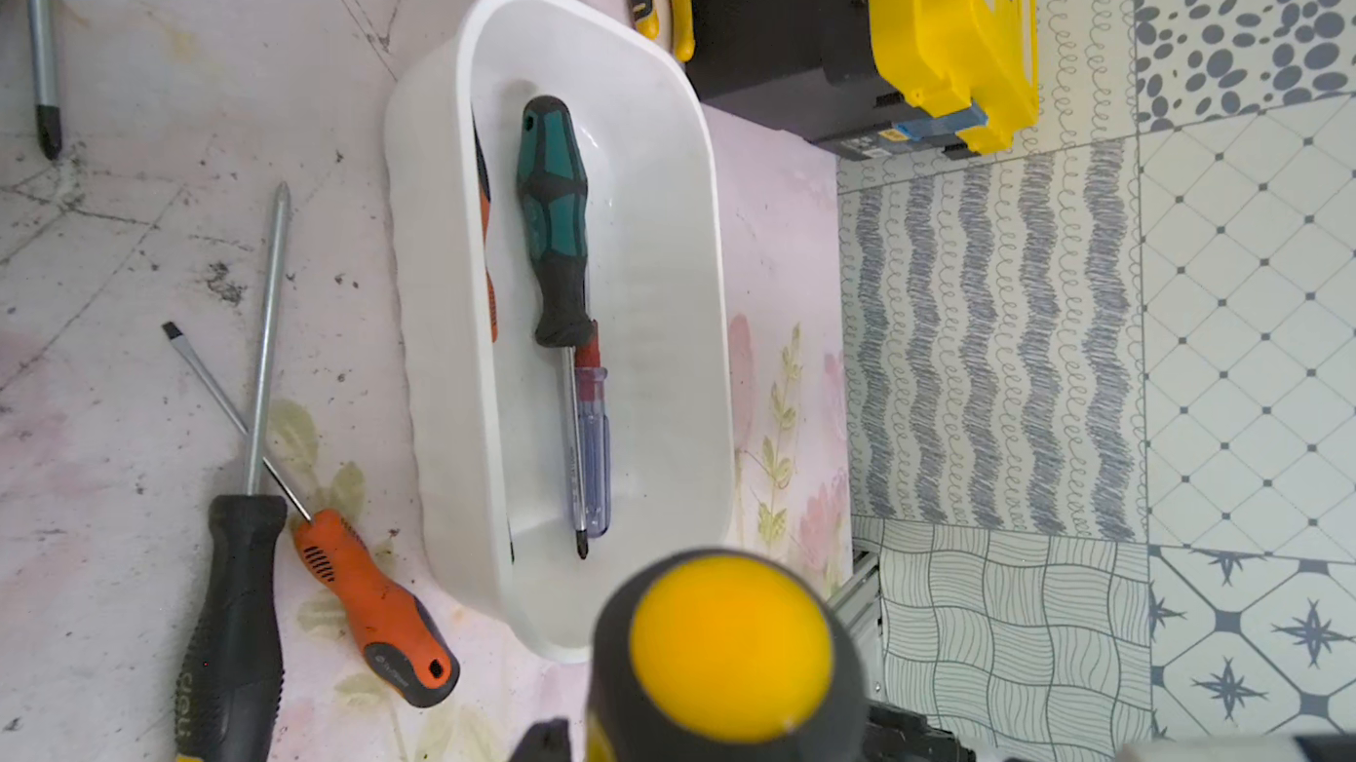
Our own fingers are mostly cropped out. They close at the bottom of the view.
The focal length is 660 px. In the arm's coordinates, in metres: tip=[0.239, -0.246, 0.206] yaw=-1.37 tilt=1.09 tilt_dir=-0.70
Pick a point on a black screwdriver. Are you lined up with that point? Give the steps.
Black screwdriver: pixel (230, 628)
Where the gripper would land if it went straight down: (164, 605)
Error right in the picture ≈ 0.010 m
Error up in the picture ≈ -0.006 m
Picture right, in the arm's axes = (cos(yaw), sin(yaw)) = (cos(-1.37), sin(-1.37)) = (0.199, -0.980)
Picture up, in the arm's axes = (-sin(yaw), cos(yaw)) = (0.980, 0.199)
Move = error right × picture right + error up × picture up = 0.010 × (0.199, -0.980) + (-0.006) × (0.980, 0.199) = (-0.004, -0.011) m
New position = tip + move = (0.239, -0.246) + (-0.004, -0.011) = (0.235, -0.257) m
Length of the move = √((-0.004)² + (-0.011)²) = 0.012 m
Lined up (within 0.02 m)? 0.012 < 0.02, so yes
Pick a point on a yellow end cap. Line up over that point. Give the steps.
Yellow end cap: pixel (729, 645)
Where the gripper would land if it went straight down: (164, 605)
Error right in the picture ≈ -0.029 m, ignoring height (the point only appears right of the landing spot because of the viewpoint)
Error up in the picture ≈ 0.023 m, ignoring height (the point only appears below the landing spot because of the viewpoint)
Picture right, in the arm's axes = (cos(yaw), sin(yaw)) = (cos(-1.37), sin(-1.37)) = (0.199, -0.980)
Picture up, in the arm's axes = (-sin(yaw), cos(yaw)) = (0.980, 0.199)
Move = error right × picture right + error up × picture up = -0.029 × (0.199, -0.980) + 0.023 × (0.980, 0.199) = (0.017, 0.033) m
New position = tip + move = (0.239, -0.246) + (0.017, 0.033) = (0.256, -0.213) m
Length of the move = √(0.017² + 0.033²) = 0.037 m
Already lined up (within 0.02 m)? 0.037 ≥ 0.02, so no
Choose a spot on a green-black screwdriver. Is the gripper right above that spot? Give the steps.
Green-black screwdriver: pixel (554, 222)
Where the gripper would land if it went straight down: (164, 605)
Error right in the picture ≈ 0.125 m
Error up in the picture ≈ 0.143 m
Picture right, in the arm's axes = (cos(yaw), sin(yaw)) = (cos(-1.37), sin(-1.37)) = (0.199, -0.980)
Picture up, in the arm's axes = (-sin(yaw), cos(yaw)) = (0.980, 0.199)
Move = error right × picture right + error up × picture up = 0.125 × (0.199, -0.980) + 0.143 × (0.980, 0.199) = (0.165, -0.094) m
New position = tip + move = (0.239, -0.246) + (0.165, -0.094) = (0.404, -0.340) m
Length of the move = √(0.165² + (-0.094)²) = 0.190 m
Lined up (within 0.02 m)? 0.190 ≥ 0.02, so no
